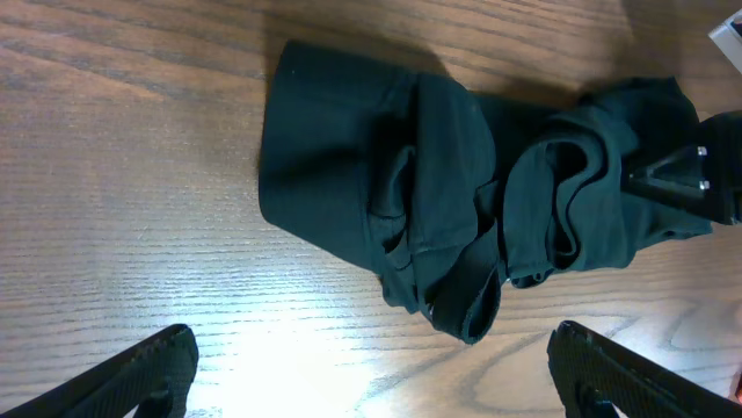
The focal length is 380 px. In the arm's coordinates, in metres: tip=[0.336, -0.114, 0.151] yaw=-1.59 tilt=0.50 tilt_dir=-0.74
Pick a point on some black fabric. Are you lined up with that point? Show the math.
Black fabric: at (449, 185)
Going straight down, the gripper lands at: (288, 238)
Gap right in the image ≈ 0.080 m
Gap up in the image ≈ 0.037 m
Image right, in the arm's axes = (cos(yaw), sin(yaw)) = (cos(-1.59), sin(-1.59)) = (-0.019, -1.000)
Image up, in the arm's axes = (-sin(yaw), cos(yaw)) = (1.000, -0.019)
Move = gap right × image right + gap up × image up = 0.080 × (-0.019, -1.000) + 0.037 × (1.000, -0.019) = (0.035, -0.081) m
New position = tip + move = (0.336, -0.114) + (0.035, -0.081) = (0.371, -0.195) m
Length of the move = √(0.035² + (-0.081)²) = 0.088 m
Lined up (within 0.02 m)? 0.088 ≥ 0.02, so no
